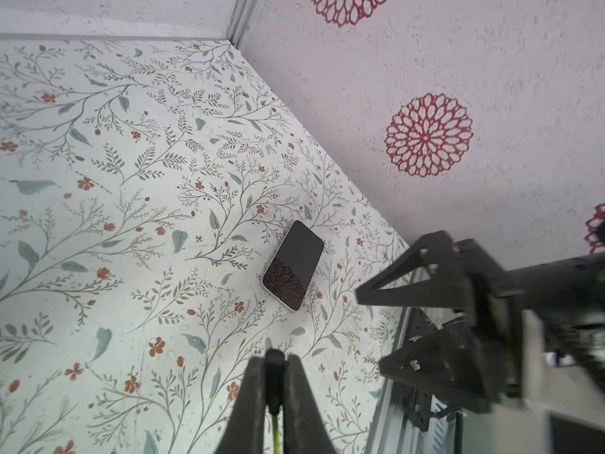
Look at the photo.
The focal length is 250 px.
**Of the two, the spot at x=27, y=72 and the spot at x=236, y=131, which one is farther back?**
the spot at x=236, y=131

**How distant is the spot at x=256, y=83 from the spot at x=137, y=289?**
about 0.497 m

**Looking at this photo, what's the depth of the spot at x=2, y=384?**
about 0.177 m

